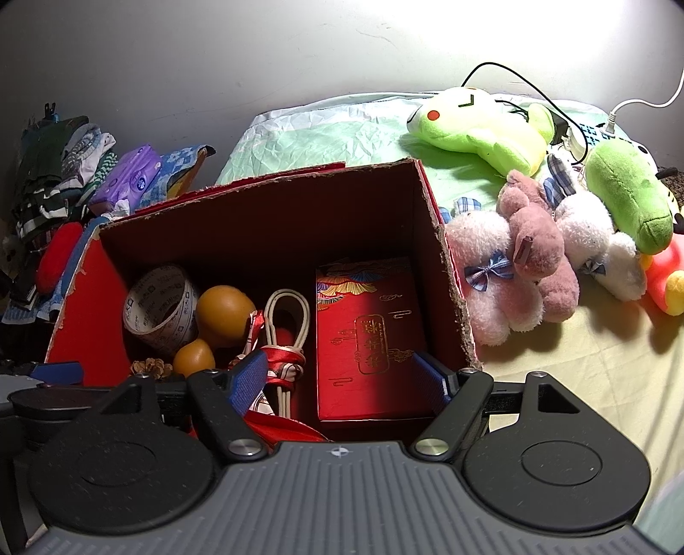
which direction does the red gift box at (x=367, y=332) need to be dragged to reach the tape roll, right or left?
Left

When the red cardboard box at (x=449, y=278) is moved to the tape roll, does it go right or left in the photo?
Left

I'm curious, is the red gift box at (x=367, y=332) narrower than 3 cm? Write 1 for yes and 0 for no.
0

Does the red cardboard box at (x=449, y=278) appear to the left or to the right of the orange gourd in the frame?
Right

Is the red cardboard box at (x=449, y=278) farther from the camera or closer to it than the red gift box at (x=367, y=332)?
Closer

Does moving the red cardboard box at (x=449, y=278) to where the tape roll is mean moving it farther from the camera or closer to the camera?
Farther

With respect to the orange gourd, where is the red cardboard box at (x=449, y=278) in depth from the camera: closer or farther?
Closer

